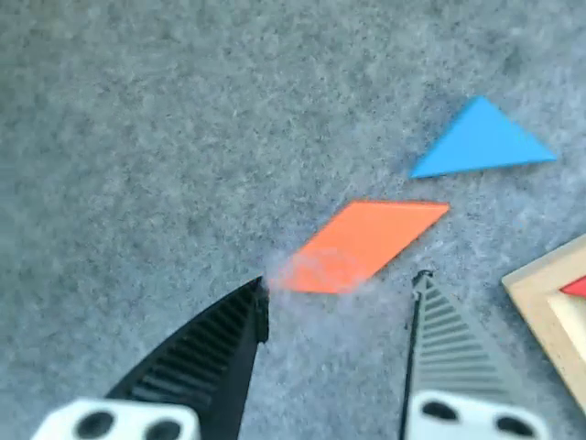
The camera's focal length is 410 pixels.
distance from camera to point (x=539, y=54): 13.7 cm
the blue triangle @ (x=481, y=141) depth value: 13.7 cm
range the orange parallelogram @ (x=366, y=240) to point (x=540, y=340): 7.2 cm
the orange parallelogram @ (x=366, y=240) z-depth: 14.9 cm
